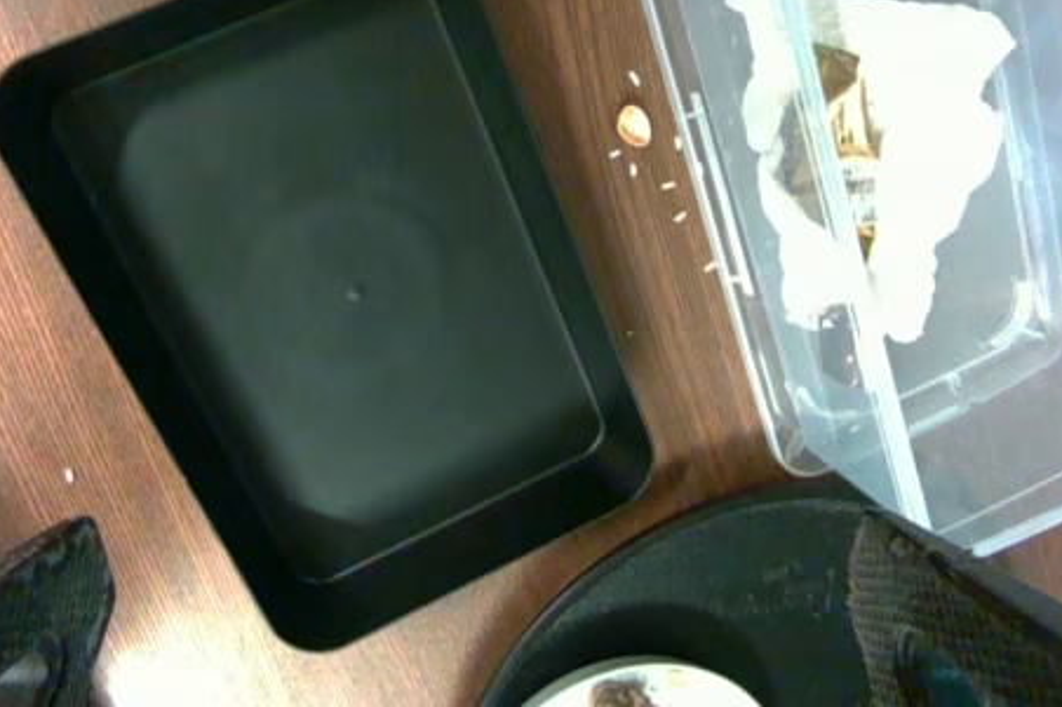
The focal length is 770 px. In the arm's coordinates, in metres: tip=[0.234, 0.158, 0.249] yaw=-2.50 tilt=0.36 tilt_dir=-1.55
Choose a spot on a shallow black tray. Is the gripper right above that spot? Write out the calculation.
Shallow black tray: pixel (266, 144)
Going straight down, the gripper lands at: (362, 271)
Error right in the image ≈ -0.040 m
Error up in the image ≈ 0.056 m
Image right, in the arm's axes = (cos(yaw), sin(yaw)) = (cos(-2.50), sin(-2.50)) = (-0.801, -0.598)
Image up, in the arm's axes = (-sin(yaw), cos(yaw)) = (0.598, -0.801)
Move = error right · image right + error up · image up = -0.040 · (-0.801, -0.598) + 0.056 · (0.598, -0.801) = (0.066, -0.021) m
Target = tip + move = (0.234, 0.158) + (0.066, -0.021) = (0.300, 0.137) m
Distance to move = √(0.066² + (-0.021)²) = 0.069 m
Lined up (within 0.02 m)? 0.069 ≥ 0.02, so no
